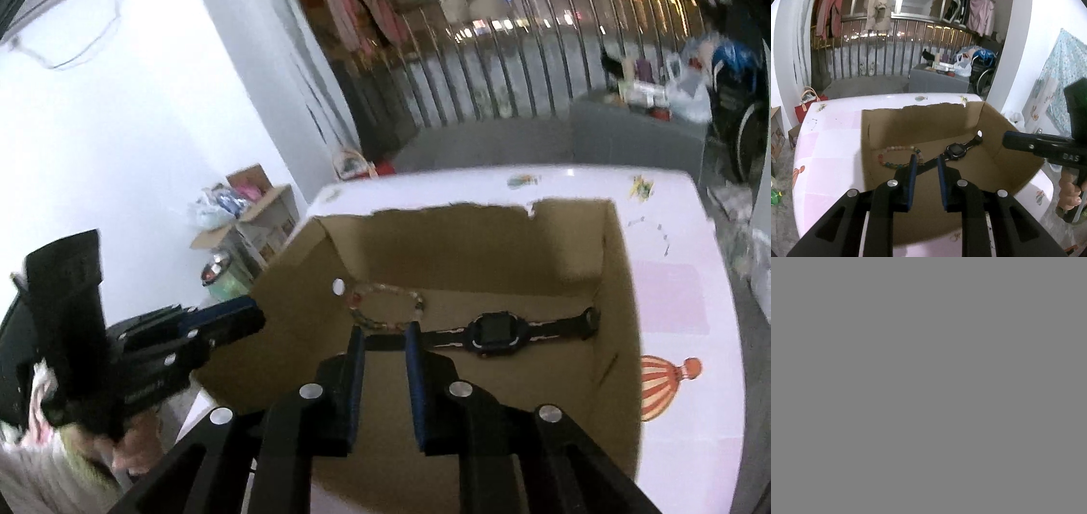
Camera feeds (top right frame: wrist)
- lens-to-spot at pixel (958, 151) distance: 30.9 centimetres
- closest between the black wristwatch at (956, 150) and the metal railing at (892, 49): the black wristwatch
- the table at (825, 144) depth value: 27.3 centimetres
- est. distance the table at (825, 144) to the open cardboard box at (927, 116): 27.9 centimetres
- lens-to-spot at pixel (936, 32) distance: 181.5 centimetres
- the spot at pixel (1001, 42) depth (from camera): 147.4 centimetres
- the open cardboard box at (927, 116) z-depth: 28.2 centimetres
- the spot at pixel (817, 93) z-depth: 130.8 centimetres
